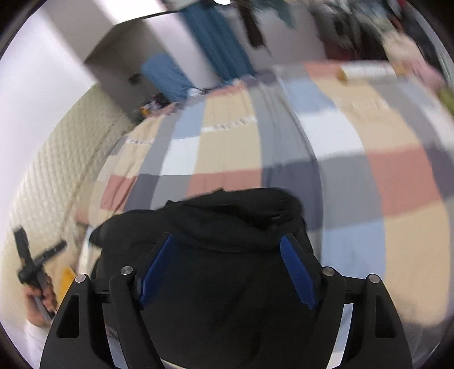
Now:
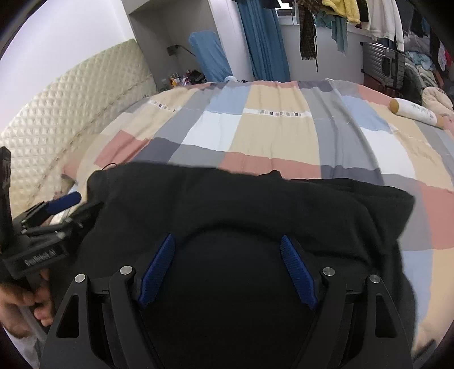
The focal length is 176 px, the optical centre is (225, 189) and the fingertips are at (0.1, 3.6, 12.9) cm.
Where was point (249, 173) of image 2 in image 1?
[205, 192]
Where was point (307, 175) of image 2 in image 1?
[248, 183]
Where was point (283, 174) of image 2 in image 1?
[227, 189]
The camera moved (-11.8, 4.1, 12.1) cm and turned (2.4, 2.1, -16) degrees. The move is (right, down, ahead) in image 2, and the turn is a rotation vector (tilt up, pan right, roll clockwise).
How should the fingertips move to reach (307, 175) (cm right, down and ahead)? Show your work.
Match in image 1: (248, 183)
Lens distortion: too large to triangulate
Depth: about 33.1 cm
Right of the camera: about 16.7 cm
Down from the camera: about -2.8 cm
From the fingertips = (right, down, depth) - fingertips = (16.7, -2.8, 33.1) - (0.1, 3.6, 12.9) = (16.6, -6.4, 20.2) cm
Between the fingers? no
